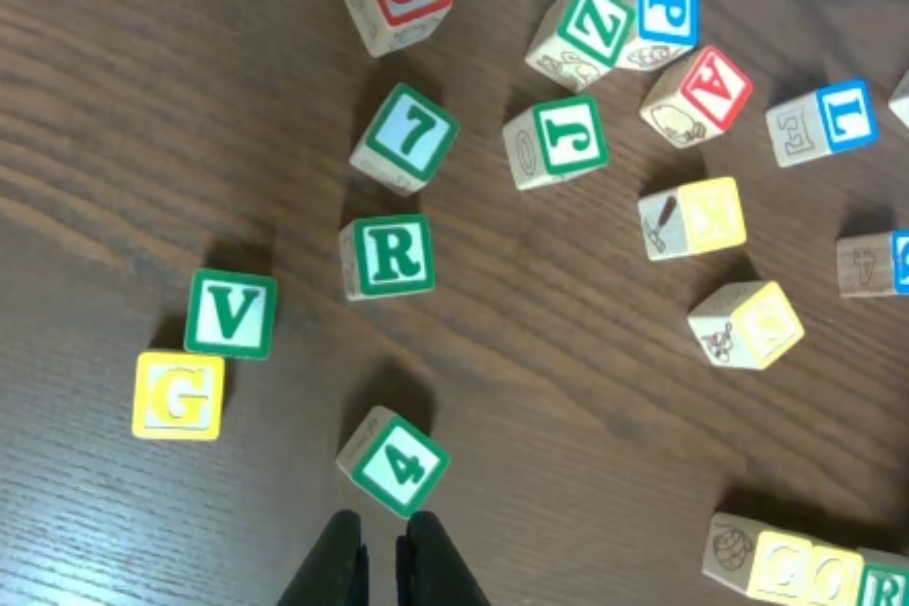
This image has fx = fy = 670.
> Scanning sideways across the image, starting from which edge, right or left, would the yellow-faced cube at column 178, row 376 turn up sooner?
Left
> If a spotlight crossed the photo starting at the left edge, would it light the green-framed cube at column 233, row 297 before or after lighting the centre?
Before
